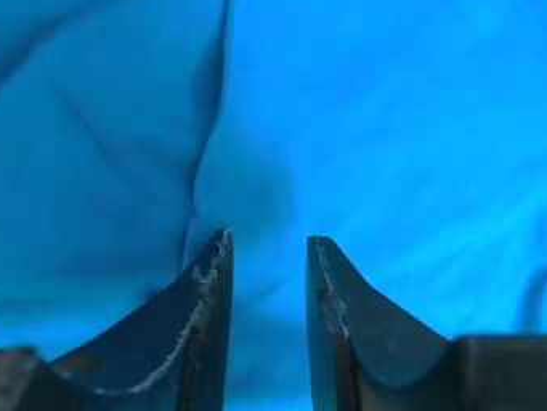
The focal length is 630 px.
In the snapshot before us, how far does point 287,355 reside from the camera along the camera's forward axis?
183 mm

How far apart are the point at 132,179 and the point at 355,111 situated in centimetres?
6.0

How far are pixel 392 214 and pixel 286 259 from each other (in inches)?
1.36

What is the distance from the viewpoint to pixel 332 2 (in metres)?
0.15

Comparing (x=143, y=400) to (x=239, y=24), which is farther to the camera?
(x=239, y=24)

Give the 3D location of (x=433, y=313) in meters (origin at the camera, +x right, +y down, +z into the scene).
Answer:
(0.052, 0.035, 0.204)

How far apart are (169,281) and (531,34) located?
124 millimetres

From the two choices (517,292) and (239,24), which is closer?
(239,24)

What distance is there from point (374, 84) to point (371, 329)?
0.09m

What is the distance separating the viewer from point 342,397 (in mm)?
78

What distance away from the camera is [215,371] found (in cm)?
10.7

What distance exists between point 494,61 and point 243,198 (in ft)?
0.28

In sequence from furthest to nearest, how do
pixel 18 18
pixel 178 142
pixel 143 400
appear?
pixel 178 142 → pixel 18 18 → pixel 143 400

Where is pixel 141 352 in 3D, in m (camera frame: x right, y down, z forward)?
(-0.017, 0.019, 0.082)

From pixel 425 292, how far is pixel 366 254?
0.03 m

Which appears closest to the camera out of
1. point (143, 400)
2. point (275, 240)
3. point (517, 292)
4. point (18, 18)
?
point (143, 400)

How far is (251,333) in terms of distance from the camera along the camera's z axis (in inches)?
6.91

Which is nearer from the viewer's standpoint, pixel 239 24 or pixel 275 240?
pixel 239 24

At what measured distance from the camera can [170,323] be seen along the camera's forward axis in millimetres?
93

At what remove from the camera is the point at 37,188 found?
139 millimetres

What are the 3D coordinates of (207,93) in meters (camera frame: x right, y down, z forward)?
(-0.015, -0.026, 0.146)

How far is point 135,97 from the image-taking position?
139mm

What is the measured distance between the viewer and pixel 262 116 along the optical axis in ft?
0.50
